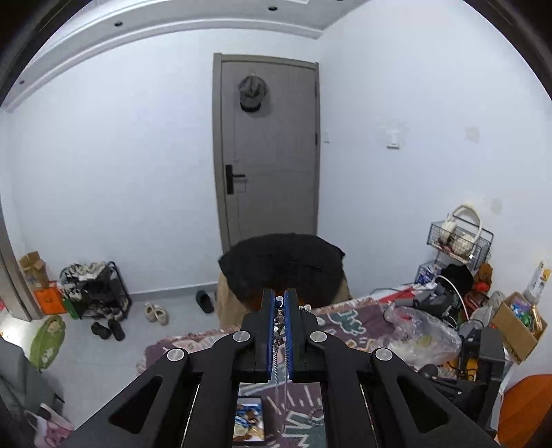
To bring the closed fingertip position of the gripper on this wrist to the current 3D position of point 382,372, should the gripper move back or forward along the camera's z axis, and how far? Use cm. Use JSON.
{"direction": "back", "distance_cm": 7.6}

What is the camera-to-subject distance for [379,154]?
1.068 meters

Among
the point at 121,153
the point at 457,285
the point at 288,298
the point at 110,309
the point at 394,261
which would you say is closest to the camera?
the point at 288,298

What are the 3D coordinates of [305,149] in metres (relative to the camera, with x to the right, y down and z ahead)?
(0.233, -0.760, 1.665)

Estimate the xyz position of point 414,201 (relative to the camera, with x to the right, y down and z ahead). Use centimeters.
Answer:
(69.0, -19.4, 90.1)

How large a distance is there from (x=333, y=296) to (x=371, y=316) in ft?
0.604

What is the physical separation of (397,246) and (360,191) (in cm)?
45.9

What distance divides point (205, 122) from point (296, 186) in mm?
919

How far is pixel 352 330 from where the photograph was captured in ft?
1.948

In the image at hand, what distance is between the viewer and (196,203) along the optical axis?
5.135 ft

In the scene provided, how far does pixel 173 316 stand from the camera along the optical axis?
1582 millimetres

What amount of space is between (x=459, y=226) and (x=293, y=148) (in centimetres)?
136.4

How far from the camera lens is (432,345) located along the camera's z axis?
407mm

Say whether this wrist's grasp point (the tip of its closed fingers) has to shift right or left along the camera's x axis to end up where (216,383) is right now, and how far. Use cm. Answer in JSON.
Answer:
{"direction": "left", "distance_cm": 1.9}

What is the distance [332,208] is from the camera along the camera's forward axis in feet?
5.505

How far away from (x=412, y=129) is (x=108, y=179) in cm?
203.1

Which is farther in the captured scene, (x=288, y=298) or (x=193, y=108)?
(x=193, y=108)

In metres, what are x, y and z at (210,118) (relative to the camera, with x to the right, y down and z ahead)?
(-0.496, -0.902, 1.336)

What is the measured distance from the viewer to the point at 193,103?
4.079 feet

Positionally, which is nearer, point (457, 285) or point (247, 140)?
point (457, 285)

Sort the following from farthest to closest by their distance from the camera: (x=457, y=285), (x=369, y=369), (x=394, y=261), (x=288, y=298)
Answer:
(x=394, y=261) > (x=457, y=285) > (x=288, y=298) > (x=369, y=369)

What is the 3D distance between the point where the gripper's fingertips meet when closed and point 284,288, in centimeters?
69.2

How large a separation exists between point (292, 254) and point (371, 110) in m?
1.006

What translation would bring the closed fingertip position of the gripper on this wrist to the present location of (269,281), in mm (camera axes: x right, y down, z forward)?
(-28, 117, 628)

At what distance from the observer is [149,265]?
161.4 cm

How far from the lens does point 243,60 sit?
1.188 metres

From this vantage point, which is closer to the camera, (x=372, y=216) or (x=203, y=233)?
(x=372, y=216)
